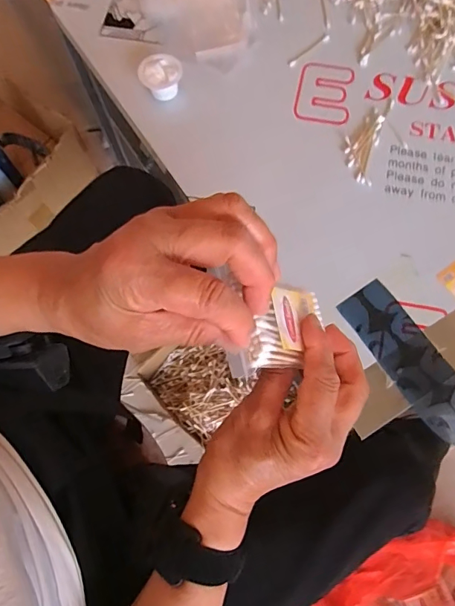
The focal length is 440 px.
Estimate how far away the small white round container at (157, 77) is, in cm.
56.4
